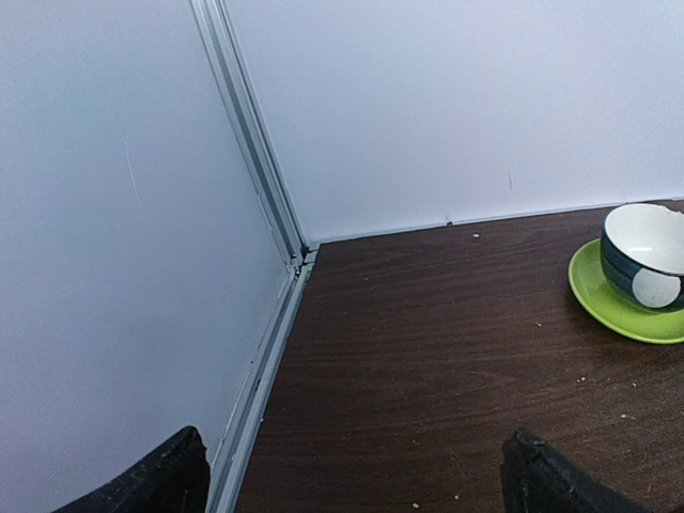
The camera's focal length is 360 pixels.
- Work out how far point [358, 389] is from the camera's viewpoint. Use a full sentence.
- Relative to the camera, point [358, 389] sits at a depth of 27.4 cm.
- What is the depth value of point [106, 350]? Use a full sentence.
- The camera sees point [106, 350] at a depth of 18.7 cm.
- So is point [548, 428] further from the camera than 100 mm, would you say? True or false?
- True
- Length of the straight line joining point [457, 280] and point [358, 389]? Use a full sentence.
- The direct distance between point [457, 280] and point [358, 389] works out to 15.5 cm.
